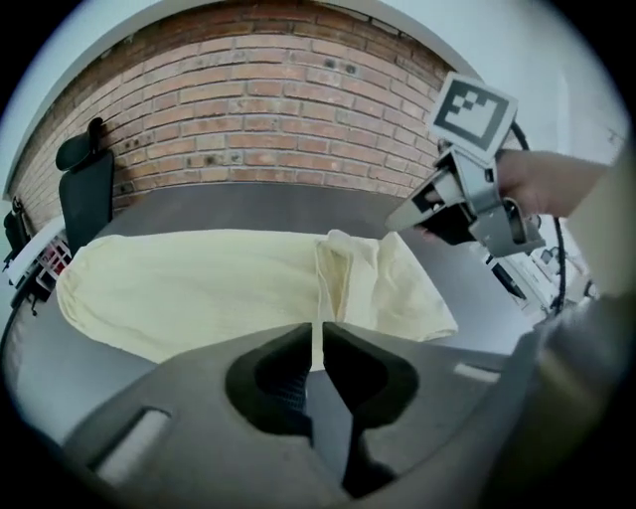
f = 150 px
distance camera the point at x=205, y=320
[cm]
13.7 centimetres
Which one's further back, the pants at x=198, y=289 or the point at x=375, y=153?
the point at x=375, y=153
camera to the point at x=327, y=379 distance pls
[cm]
11.9 centimetres
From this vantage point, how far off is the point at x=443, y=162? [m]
0.099 metres
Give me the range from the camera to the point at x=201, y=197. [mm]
378 millimetres
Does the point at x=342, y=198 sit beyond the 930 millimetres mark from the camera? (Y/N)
N
